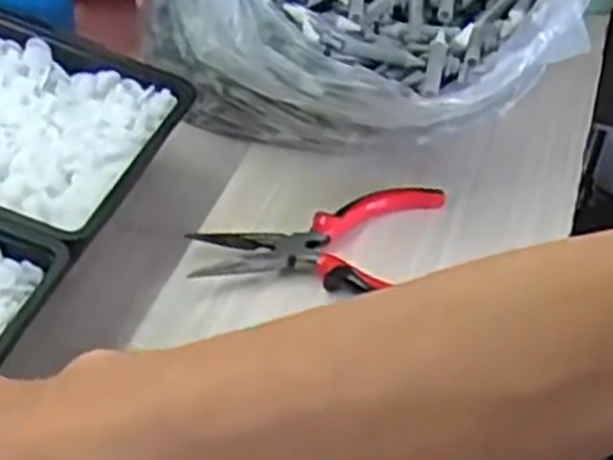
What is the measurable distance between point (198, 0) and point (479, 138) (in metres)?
0.219

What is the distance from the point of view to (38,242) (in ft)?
1.503

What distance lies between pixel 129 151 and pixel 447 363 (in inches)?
10.78

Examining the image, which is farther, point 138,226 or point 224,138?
point 224,138

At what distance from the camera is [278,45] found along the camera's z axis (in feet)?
1.631

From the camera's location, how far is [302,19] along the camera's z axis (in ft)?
1.673

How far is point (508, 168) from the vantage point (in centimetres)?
60.8

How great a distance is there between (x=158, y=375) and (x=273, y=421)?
0.046m

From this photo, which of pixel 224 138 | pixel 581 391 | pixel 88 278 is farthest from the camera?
pixel 224 138

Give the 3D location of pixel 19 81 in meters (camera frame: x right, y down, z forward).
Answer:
(-0.167, -0.088, 0.545)

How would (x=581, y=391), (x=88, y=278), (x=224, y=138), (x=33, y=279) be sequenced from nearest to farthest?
1. (x=581, y=391)
2. (x=33, y=279)
3. (x=88, y=278)
4. (x=224, y=138)

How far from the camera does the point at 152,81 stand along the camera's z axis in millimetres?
550

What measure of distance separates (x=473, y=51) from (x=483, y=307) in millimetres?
259

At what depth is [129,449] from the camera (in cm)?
31.4

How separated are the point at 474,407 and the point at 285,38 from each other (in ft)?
0.858

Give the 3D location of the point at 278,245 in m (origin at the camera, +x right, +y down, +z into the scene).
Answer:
(-0.015, 0.008, 0.522)

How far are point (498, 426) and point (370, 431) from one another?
0.043 metres

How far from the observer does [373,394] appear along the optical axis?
0.310 meters

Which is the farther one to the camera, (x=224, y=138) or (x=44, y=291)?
(x=224, y=138)

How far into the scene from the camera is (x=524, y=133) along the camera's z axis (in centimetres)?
62.5

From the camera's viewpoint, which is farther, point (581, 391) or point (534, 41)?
point (534, 41)

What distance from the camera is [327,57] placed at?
19.62 inches

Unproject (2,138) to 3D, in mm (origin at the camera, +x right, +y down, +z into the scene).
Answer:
(-165, -51, 510)
